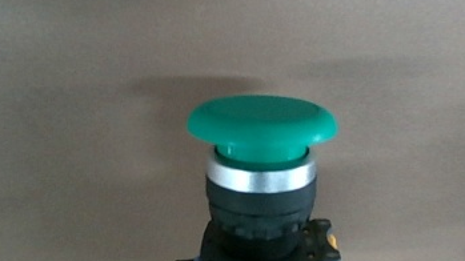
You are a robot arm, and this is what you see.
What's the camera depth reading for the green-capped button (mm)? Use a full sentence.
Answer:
From the lens, the green-capped button is about 126 mm away.
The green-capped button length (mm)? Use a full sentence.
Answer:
In the real world, the longest dimension of the green-capped button is about 38 mm.
